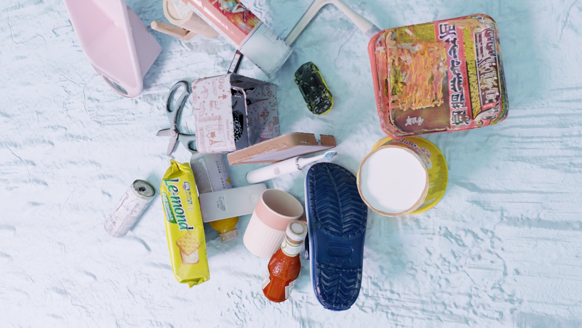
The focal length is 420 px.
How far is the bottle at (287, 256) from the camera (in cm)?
74.7
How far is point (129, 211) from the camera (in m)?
0.939
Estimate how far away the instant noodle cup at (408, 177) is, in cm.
66.5
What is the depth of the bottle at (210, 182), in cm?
84.9
